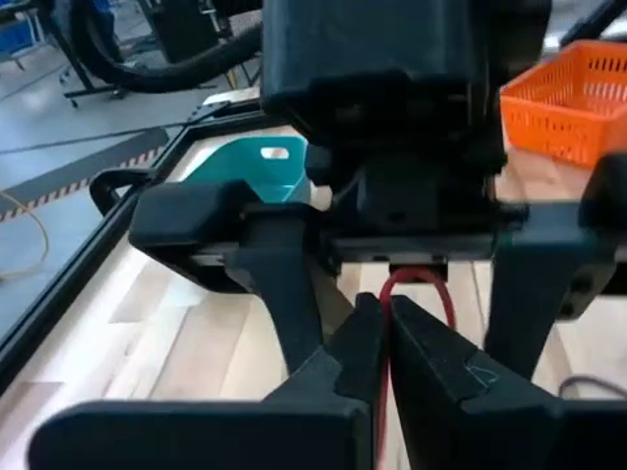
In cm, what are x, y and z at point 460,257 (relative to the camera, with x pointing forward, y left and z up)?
(13.1, -4.7, -0.7)

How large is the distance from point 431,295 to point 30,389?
1.017 feet

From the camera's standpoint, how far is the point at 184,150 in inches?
23.64

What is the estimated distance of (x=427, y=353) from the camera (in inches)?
2.82

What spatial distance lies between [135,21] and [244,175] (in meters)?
5.248

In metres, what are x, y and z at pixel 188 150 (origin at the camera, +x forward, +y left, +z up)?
(0.604, 0.172, 0.117)

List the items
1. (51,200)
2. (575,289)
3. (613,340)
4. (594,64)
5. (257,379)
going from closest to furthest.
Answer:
(575,289) → (613,340) → (257,379) → (594,64) → (51,200)

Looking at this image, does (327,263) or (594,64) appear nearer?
(327,263)

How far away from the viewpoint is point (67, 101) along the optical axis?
14.717 feet

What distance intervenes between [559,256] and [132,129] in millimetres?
3667

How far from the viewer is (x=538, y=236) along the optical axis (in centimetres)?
10.7

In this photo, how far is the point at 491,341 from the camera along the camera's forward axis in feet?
0.361

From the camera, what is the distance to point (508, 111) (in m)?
0.386

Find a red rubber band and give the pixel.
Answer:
(418, 286)

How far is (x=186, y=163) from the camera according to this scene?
573 mm

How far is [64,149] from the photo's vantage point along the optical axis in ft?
11.140

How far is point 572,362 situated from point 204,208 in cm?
22.4

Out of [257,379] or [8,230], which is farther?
[8,230]
